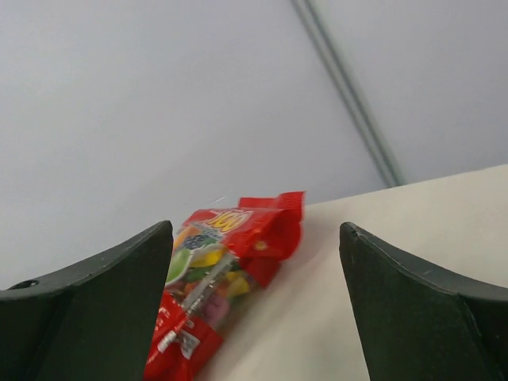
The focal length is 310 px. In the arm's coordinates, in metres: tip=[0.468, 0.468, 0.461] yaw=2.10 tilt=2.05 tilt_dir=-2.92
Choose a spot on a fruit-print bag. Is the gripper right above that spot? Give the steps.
Fruit-print bag: pixel (239, 245)
Going straight down, the gripper lands at: (328, 339)
Gap right in the picture ≈ -0.036 m
Gap up in the picture ≈ 0.072 m
Picture right, in the arm's axes = (cos(yaw), sin(yaw)) = (cos(2.10), sin(2.10)) = (-0.505, 0.863)
Picture up, in the arm's axes = (-sin(yaw), cos(yaw)) = (-0.863, -0.505)
Move = gap right · picture right + gap up · picture up = -0.036 · (-0.505, 0.863) + 0.072 · (-0.863, -0.505) = (-0.044, -0.067) m
Target = tip + move = (0.468, 0.468) + (-0.044, -0.067) = (0.424, 0.401) m
Distance to move = √((-0.044)² + (-0.067)²) = 0.080 m
Lined up (within 0.02 m)? 0.080 ≥ 0.02, so no
